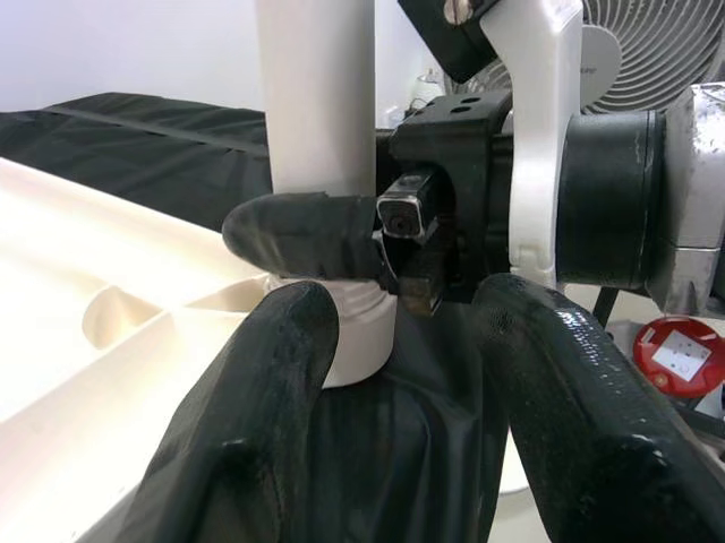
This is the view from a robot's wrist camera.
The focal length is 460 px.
How far away from the viewer does point 502,363 sit?
Answer:
Relative to the camera, point 502,363 sits at a depth of 8.3 cm.
Find the real distance, not the image one, between point 502,363 and point 508,351.
Answer:
In the real scene, point 502,363 and point 508,351 are separated by 0.4 cm, point to point.
In terms of depth, which comes first from the camera: point 465,232 or point 31,327?
Answer:
Looking at point 465,232 and point 31,327, the camera sits closer to point 465,232.
What distance is point 344,278 from the camera at?
Answer:
In this image, the depth of point 344,278 is roughly 13.7 cm.
